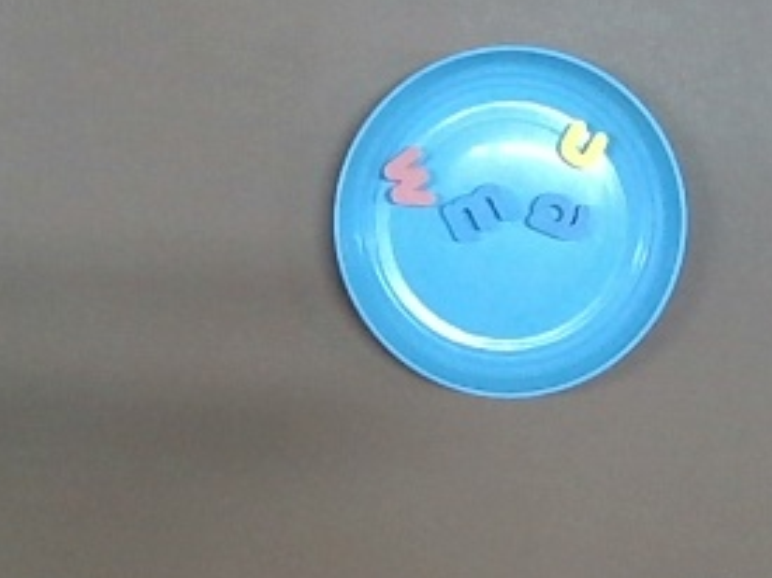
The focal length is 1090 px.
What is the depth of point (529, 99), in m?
0.621
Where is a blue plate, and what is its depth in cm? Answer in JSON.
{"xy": [512, 209], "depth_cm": 62.5}
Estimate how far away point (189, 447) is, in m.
0.640
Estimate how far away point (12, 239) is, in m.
0.633
